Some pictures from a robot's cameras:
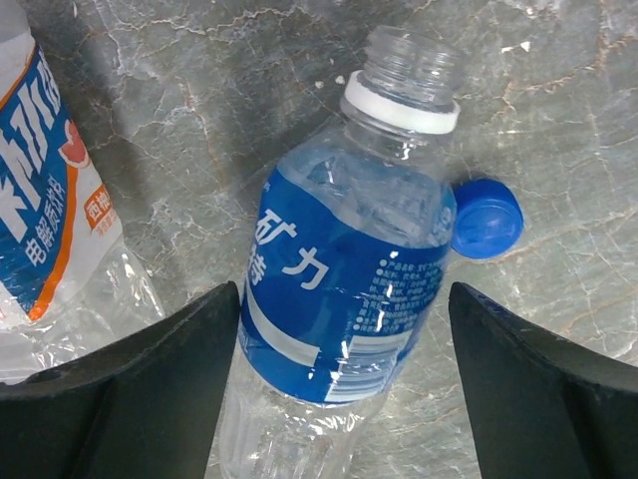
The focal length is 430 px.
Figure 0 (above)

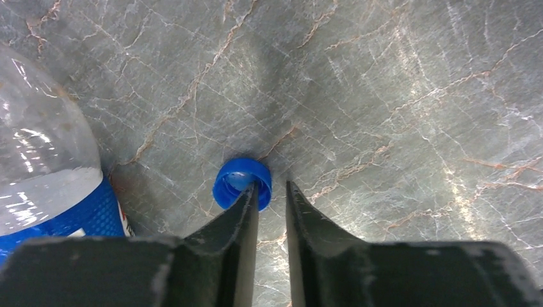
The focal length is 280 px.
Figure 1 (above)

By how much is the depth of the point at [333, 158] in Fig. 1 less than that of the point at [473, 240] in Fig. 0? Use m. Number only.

0.021

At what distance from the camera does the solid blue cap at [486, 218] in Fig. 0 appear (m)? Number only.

0.156

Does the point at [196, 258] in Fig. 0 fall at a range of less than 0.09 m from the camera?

no

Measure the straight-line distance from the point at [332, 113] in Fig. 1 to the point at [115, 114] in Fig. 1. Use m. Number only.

0.109

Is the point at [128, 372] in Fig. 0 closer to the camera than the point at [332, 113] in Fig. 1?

yes

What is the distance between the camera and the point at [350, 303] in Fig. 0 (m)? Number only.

0.117

